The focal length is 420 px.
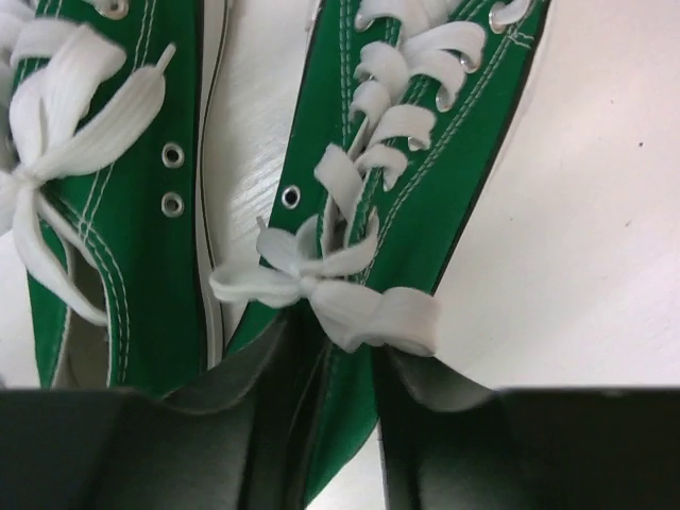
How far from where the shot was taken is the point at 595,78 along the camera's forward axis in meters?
0.182

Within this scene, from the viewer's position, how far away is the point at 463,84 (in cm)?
13.7

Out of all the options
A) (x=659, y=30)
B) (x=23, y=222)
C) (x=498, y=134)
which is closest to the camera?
(x=23, y=222)

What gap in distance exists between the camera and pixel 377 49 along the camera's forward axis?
127mm

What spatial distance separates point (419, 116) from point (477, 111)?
31mm

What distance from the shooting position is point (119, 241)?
12.4cm

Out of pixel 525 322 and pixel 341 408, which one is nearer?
pixel 341 408

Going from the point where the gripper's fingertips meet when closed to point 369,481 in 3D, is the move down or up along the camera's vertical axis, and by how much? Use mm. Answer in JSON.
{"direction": "down", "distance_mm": 23}

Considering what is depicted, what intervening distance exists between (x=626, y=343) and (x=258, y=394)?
18.4 centimetres

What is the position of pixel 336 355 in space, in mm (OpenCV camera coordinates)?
(-1, 30, 126)

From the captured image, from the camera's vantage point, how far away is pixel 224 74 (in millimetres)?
182

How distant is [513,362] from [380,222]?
10.6cm

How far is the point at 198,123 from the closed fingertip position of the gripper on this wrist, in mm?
88

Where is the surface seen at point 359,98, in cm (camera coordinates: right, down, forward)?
(0.6, -4.8, 12.5)

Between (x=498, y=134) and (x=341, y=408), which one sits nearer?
(x=341, y=408)

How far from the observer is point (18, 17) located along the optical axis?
11.7cm

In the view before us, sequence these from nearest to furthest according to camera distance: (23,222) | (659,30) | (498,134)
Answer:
(23,222) < (498,134) < (659,30)

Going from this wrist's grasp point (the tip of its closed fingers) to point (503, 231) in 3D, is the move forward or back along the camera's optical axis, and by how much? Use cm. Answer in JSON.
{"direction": "forward", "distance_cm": 3.6}

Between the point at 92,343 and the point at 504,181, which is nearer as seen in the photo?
the point at 92,343

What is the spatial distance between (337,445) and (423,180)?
9.0cm

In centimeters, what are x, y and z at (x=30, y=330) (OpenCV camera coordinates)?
(-14.0, 3.4, 18.7)

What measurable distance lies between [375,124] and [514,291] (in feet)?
0.349

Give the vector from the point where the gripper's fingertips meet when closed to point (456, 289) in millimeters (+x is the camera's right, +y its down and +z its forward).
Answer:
(55, -6, 37)

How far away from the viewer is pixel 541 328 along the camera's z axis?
0.186 m

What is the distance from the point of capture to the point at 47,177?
0.372ft

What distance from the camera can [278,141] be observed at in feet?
0.601
